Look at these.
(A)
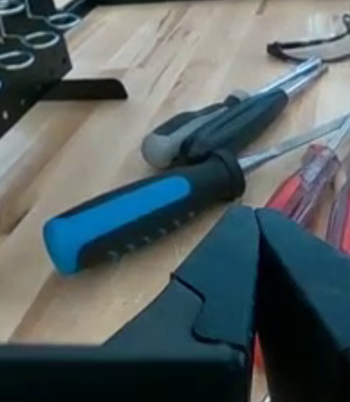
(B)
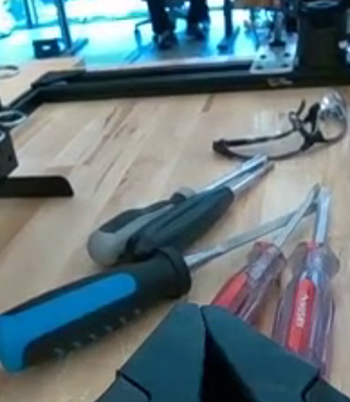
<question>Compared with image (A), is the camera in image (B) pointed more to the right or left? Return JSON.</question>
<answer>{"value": "right"}</answer>
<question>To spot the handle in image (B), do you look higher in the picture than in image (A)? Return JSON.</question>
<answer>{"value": "no"}</answer>
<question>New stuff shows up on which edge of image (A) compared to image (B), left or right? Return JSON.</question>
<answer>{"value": "left"}</answer>
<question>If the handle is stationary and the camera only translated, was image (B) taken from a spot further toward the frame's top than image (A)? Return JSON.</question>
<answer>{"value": "yes"}</answer>
